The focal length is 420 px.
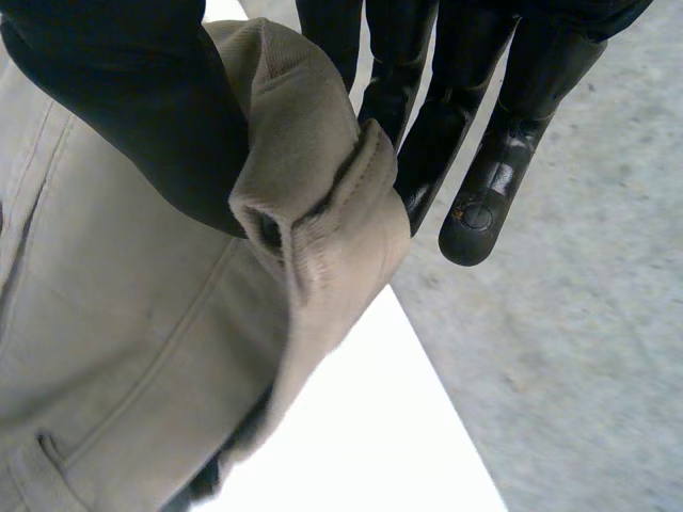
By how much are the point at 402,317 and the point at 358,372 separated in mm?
214

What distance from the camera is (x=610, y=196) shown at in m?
0.595

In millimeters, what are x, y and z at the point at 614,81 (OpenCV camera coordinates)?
(389, -241, 585)

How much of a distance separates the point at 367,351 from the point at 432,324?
0.599 feet

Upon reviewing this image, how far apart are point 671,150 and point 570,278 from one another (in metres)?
0.213

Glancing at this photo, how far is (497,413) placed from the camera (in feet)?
2.276

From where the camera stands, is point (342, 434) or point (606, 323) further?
point (606, 323)

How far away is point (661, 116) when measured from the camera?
561 millimetres

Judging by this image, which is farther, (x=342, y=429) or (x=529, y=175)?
(x=529, y=175)

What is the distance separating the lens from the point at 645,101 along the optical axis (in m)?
0.569

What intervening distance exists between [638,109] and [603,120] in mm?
42

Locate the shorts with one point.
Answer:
(159,340)

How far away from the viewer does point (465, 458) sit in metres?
0.672

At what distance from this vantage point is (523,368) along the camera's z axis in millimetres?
668

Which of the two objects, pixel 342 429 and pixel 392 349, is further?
pixel 392 349

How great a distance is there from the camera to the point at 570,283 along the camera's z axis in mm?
627

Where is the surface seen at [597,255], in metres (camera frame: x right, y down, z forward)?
(0.378, 0.004, 0.608)

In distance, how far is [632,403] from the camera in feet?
1.955
